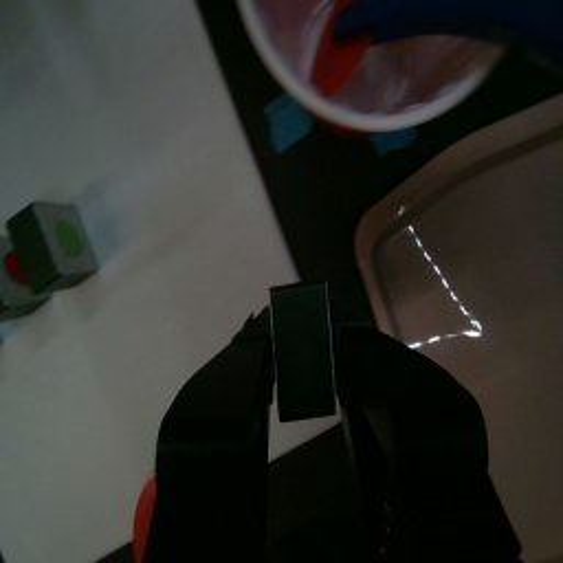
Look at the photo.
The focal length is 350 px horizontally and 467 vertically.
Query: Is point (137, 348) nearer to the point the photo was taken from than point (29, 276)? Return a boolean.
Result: false
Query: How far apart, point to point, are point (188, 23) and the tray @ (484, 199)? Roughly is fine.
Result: ~8 in
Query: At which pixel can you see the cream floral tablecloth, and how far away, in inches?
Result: The camera can't see the cream floral tablecloth from here.
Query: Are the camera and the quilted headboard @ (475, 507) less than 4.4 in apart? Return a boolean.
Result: No quilted headboard in view, so I can't say.
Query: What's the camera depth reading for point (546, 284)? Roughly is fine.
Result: 8 in, roughly.
